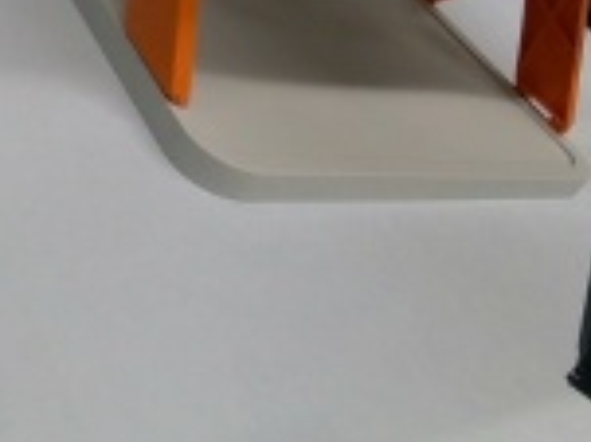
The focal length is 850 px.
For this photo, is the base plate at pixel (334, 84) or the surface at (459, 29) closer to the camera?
base plate at pixel (334, 84)
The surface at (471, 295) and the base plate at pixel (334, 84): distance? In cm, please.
10.5
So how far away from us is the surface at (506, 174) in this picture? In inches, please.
14.6
